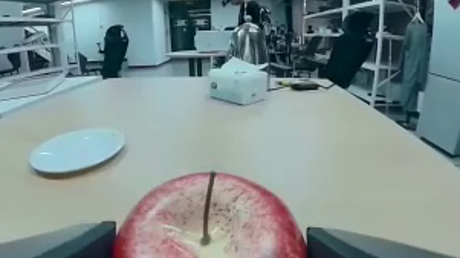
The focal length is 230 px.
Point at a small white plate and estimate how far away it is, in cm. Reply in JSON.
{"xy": [74, 151], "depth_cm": 34.0}
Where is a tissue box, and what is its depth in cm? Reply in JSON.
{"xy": [239, 81], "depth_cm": 55.2}
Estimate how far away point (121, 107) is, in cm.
58.0
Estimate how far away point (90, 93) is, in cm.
75.0
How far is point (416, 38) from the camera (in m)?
1.848
